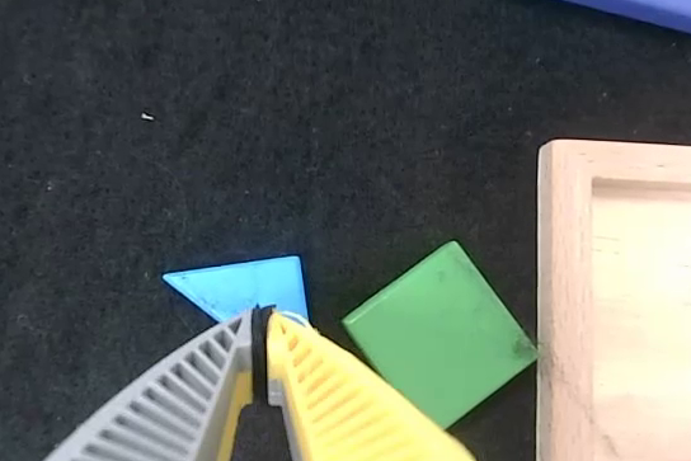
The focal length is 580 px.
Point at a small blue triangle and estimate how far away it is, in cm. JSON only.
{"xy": [245, 287], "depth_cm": 14.1}
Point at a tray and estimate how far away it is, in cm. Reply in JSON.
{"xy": [564, 323], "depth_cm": 14.5}
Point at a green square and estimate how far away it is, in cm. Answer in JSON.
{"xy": [438, 333], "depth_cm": 14.0}
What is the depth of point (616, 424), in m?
0.144
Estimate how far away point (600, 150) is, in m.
0.151
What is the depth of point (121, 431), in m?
0.089
